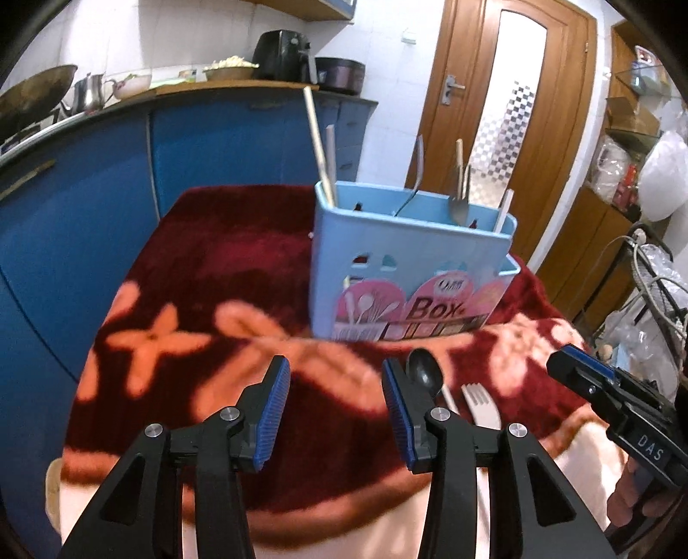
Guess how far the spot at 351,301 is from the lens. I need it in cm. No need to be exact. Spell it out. nineteen centimetres
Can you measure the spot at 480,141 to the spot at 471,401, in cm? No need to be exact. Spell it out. one hundred forty-one centimetres
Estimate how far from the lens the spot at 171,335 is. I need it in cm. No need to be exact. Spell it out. nineteen centimetres
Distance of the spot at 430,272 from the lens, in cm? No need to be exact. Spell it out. eighteen centimetres
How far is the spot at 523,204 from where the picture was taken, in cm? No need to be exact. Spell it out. one hundred thirteen centimetres
